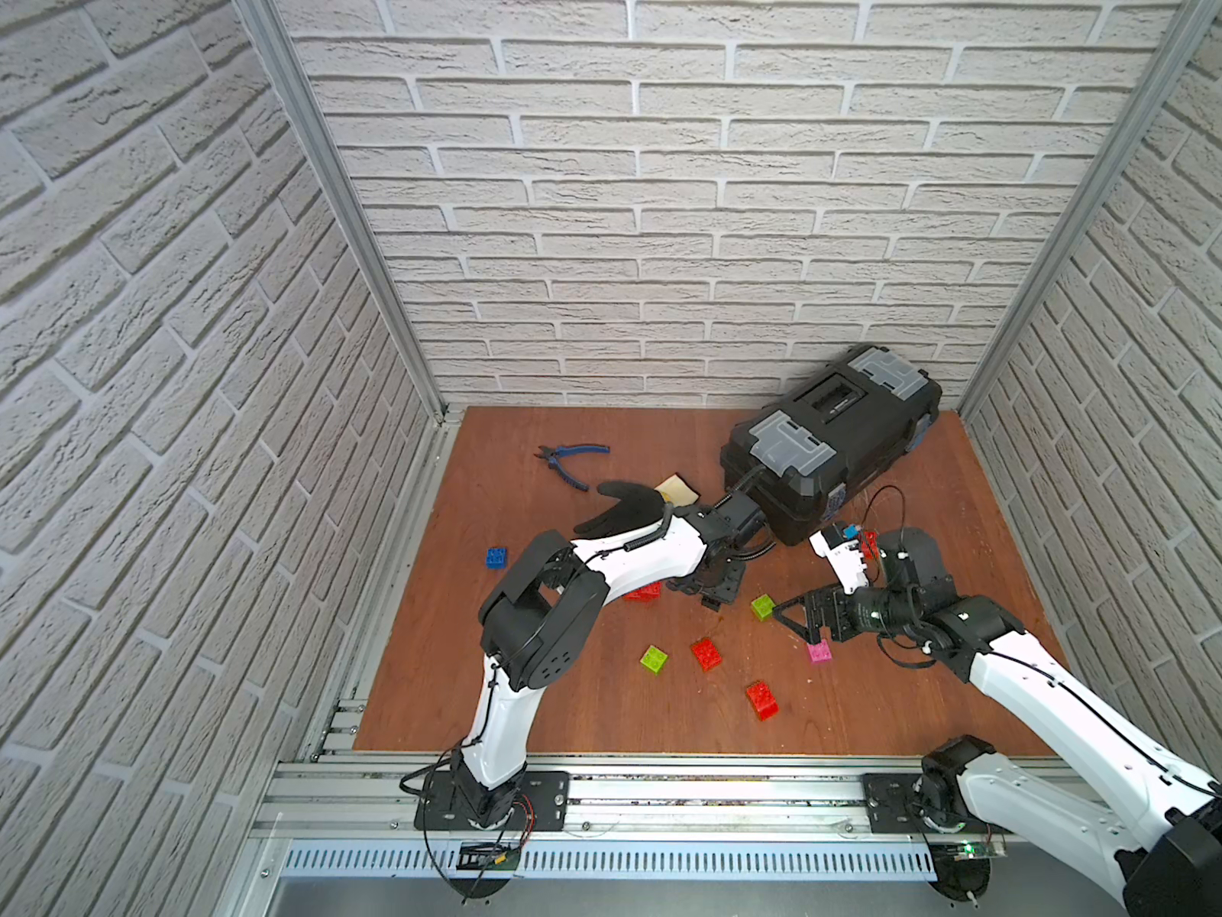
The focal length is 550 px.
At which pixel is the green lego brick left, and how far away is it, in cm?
(653, 659), 86.8 cm
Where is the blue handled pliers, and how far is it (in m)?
(553, 456), 1.125 m
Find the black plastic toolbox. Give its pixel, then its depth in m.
(859, 409), 0.998 m
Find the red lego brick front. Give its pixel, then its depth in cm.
(763, 700), 83.2 cm
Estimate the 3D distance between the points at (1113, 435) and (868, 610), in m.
0.518
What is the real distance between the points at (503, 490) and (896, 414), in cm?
75.6
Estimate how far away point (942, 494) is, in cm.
109.8
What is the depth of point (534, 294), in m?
1.056
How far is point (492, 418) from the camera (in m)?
1.219
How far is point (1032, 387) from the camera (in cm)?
104.9
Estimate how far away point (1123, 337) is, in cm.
82.9
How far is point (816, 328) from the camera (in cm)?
111.9
